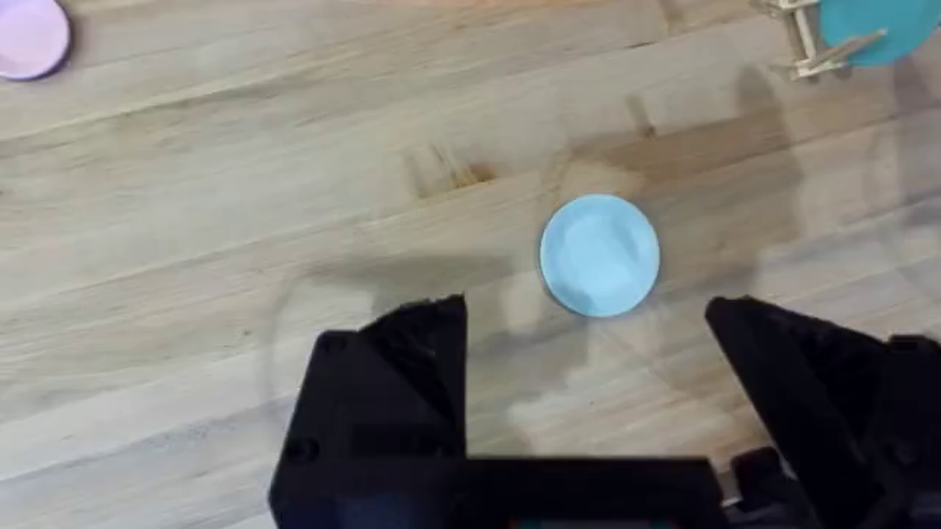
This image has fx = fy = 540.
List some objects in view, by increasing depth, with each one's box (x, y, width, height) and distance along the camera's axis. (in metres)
light blue lid: [540, 194, 120, 123]; 0.503 m
wooden clothespin: [751, 0, 137, 81]; 0.524 m

